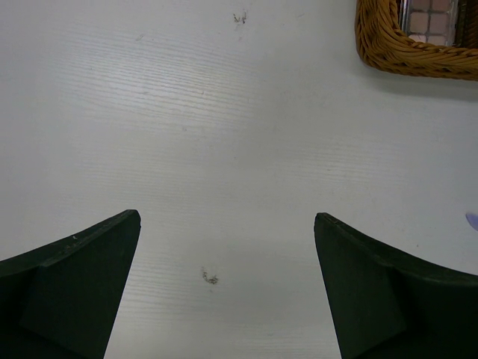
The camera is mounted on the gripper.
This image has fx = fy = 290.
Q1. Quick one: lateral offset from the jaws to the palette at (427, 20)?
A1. Best guess: 19.5 centimeters right.

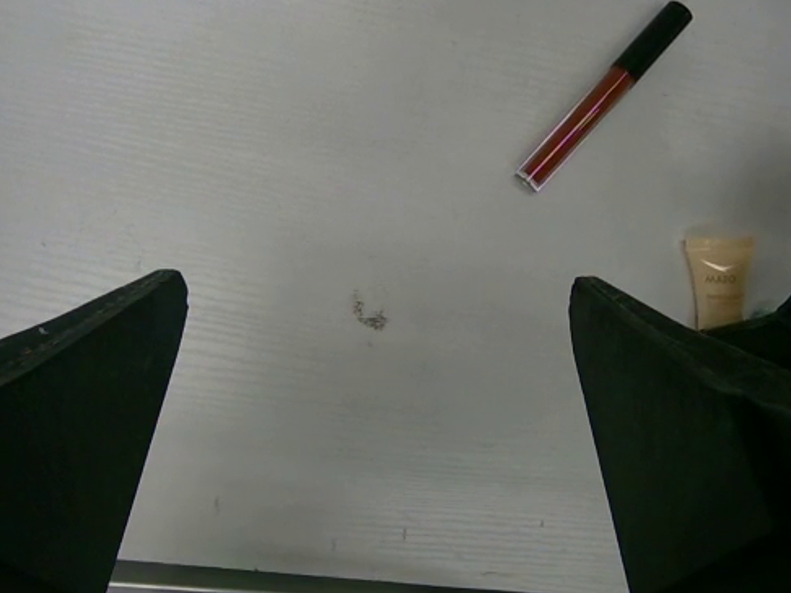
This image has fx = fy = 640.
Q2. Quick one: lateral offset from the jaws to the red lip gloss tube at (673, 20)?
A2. Best guess: 12.5 centimeters right.

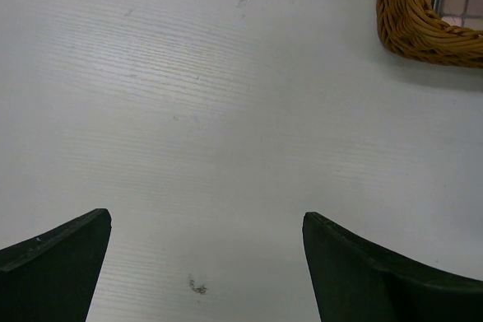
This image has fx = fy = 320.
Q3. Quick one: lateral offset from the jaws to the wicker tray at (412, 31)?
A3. Best guess: 16.4 centimeters right.

